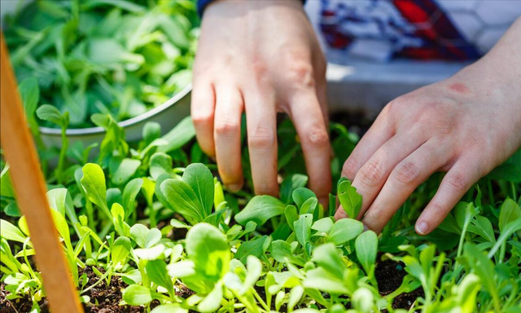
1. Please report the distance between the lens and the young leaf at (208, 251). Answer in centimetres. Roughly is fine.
I'd estimate 52 centimetres.
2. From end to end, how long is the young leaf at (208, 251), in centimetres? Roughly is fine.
4 centimetres or so.
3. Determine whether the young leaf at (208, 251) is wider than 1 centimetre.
yes
